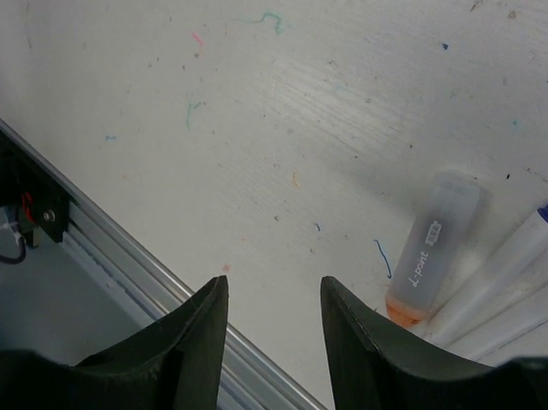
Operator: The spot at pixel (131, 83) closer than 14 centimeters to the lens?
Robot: No.
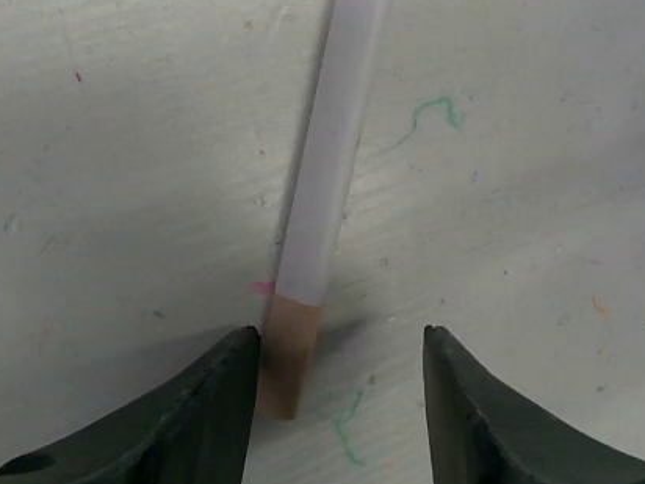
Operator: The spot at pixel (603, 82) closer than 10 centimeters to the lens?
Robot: No.
